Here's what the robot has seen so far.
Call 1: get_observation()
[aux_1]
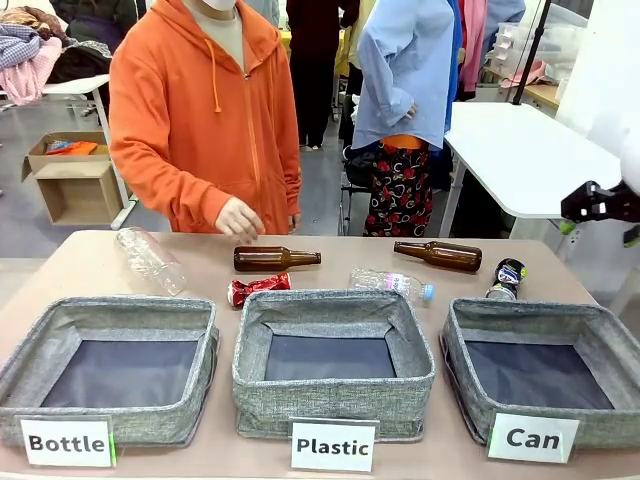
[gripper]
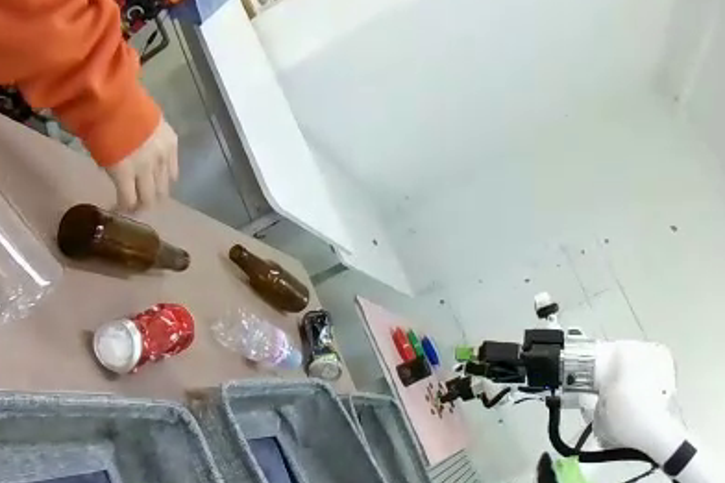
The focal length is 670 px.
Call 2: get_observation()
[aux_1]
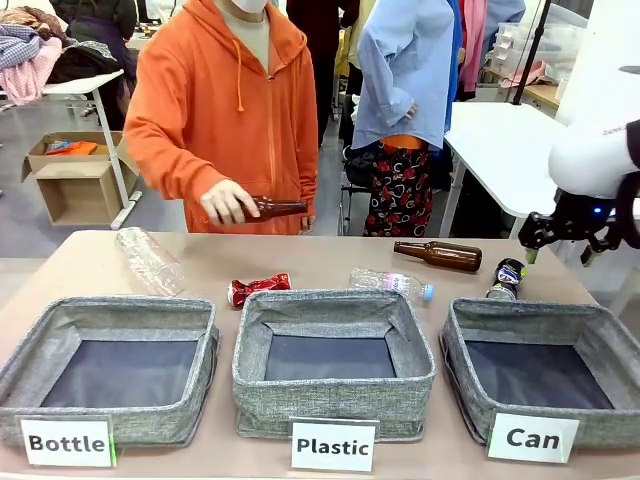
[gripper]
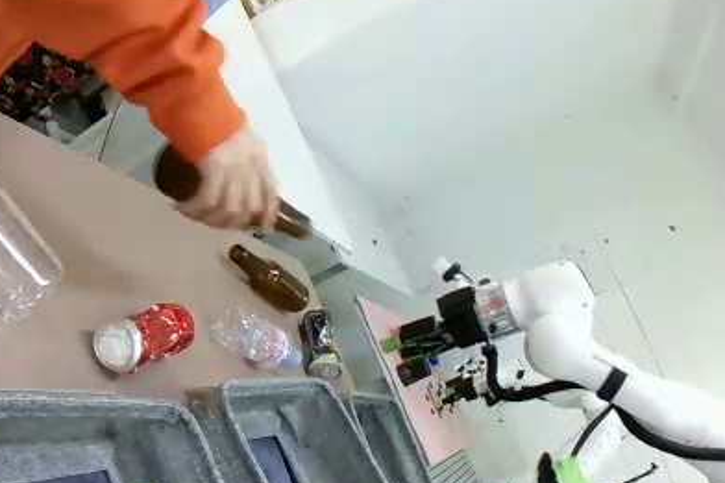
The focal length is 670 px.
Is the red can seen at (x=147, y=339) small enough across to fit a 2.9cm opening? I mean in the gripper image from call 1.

nope

